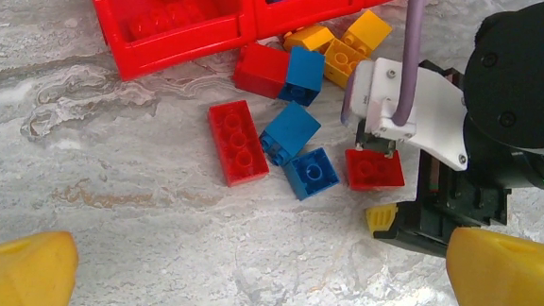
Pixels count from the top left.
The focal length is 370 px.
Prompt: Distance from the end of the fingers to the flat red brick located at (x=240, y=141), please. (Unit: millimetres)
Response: 206 millimetres

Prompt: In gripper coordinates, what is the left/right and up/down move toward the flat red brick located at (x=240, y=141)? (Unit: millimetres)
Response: left 15 millimetres and down 78 millimetres

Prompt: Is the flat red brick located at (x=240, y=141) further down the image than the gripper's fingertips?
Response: no

